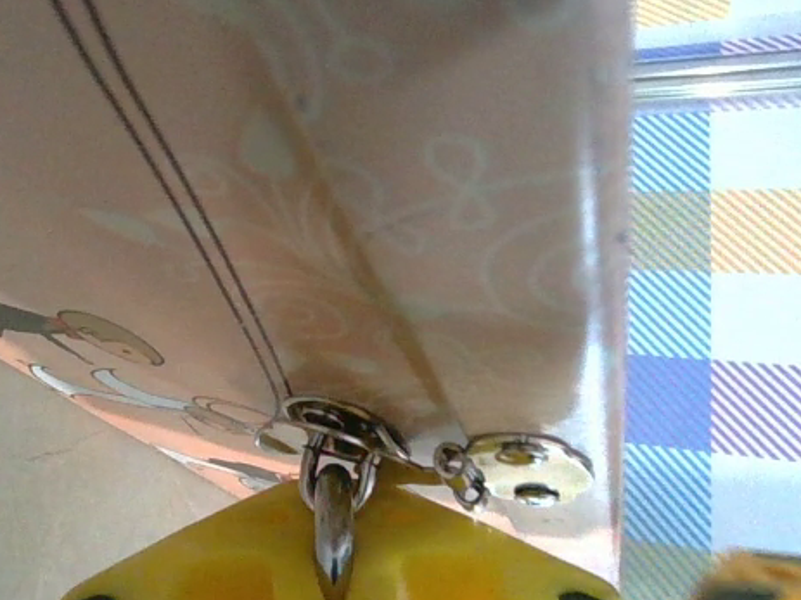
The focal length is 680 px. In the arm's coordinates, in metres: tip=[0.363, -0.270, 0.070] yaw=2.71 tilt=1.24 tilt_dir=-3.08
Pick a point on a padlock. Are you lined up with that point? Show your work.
Padlock: at (333, 517)
Where the gripper would land if lowered vertically: (50, 482)
Gap right in the picture ≈ -0.019 m (measured in the arm's xy plane; from this camera angle, the point appears right of the landing spot)
Gap up in the picture ≈ 0.008 m (measured in the arm's xy plane; from this camera angle, the point appears below the landing spot)
Picture right, in the arm's axes = (cos(yaw), sin(yaw)) = (cos(2.71), sin(2.71)) = (-0.908, 0.418)
Picture up, in the arm's axes = (-sin(yaw), cos(yaw)) = (-0.418, -0.908)
Move = gap right × picture right + gap up × picture up = -0.019 × (-0.908, 0.418) + 0.008 × (-0.418, -0.908) = (0.014, -0.015) m
Target = tip + move = (0.363, -0.270) + (0.014, -0.015) = (0.377, -0.285) m
Length of the move = √(0.014² + (-0.015)²) = 0.021 m
Lined up (within 0.02 m)? 0.021 ≥ 0.02, so no
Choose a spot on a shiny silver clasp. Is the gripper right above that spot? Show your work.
Shiny silver clasp: at (333, 429)
Where the gripper would land if lowered vertically: (50, 482)
Gap right in the picture ≈ -0.009 m (measured in the arm's xy plane; from this camera angle, the point appears right of the landing spot)
Gap up in the picture ≈ 0.015 m
Picture right, in the arm's axes = (cos(yaw), sin(yaw)) = (cos(2.71), sin(2.71)) = (-0.908, 0.418)
Picture up, in the arm's axes = (-sin(yaw), cos(yaw)) = (-0.418, -0.908)
Move = gap right × picture right + gap up × picture up = -0.009 × (-0.908, 0.418) + 0.015 × (-0.418, -0.908) = (0.002, -0.017) m
Target = tip + move = (0.363, -0.270) + (0.002, -0.017) = (0.365, -0.287) m
Length of the move = √(0.002² + (-0.017)²) = 0.017 m
Lined up (within 0.02 m)? 0.017 < 0.02, so yes
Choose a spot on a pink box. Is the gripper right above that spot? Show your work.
Pink box: at (217, 108)
Where the gripper would land if lowered vertically: (50, 482)
Gap right in the picture ≈ -0.050 m (measured in the arm's xy plane; from this camera angle, the point appears right of the landing spot)
Gap up in the picture ≈ 0.044 m
Picture right, in the arm's axes = (cos(yaw), sin(yaw)) = (cos(2.71), sin(2.71)) = (-0.908, 0.418)
Picture up, in the arm's axes = (-sin(yaw), cos(yaw)) = (-0.418, -0.908)
Move = gap right × picture right + gap up × picture up = -0.050 × (-0.908, 0.418) + 0.044 × (-0.418, -0.908) = (0.027, -0.061) m
Target = tip + move = (0.363, -0.270) + (0.027, -0.061) = (0.390, -0.331) m
Length of the move = √(0.027² + (-0.061)²) = 0.067 m
Lined up (within 0.02 m)? 0.067 ≥ 0.02, so no
